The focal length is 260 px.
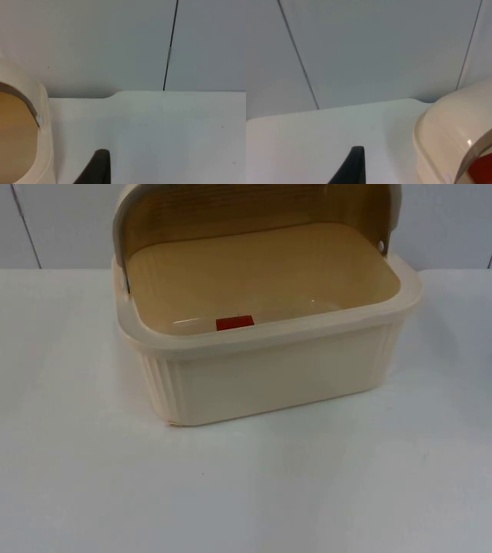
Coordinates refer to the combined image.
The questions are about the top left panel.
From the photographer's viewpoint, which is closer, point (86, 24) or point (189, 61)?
point (86, 24)

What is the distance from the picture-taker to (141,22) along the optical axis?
21.50 inches

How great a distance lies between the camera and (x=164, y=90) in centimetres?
72.4

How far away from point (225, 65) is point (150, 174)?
321 millimetres

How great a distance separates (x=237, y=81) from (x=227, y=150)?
0.645ft

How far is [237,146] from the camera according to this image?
23.54 inches

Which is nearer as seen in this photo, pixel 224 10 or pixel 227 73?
pixel 224 10

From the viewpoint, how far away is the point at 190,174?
54.7 centimetres

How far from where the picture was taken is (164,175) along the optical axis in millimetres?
546

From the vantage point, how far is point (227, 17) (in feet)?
1.75

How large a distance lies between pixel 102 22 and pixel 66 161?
1.024 ft

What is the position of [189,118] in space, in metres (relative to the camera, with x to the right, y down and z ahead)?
(0.166, 0.067, 0.656)

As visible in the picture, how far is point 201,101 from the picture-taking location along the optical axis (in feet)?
2.30

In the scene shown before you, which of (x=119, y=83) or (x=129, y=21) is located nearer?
(x=129, y=21)

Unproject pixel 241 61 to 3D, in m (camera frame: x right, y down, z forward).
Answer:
(0.283, -0.073, 0.630)

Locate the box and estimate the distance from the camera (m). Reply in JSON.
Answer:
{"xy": [43, 132], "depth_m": 0.455}

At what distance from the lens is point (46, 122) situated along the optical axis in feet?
1.55

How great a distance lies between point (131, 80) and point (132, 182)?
26.9cm
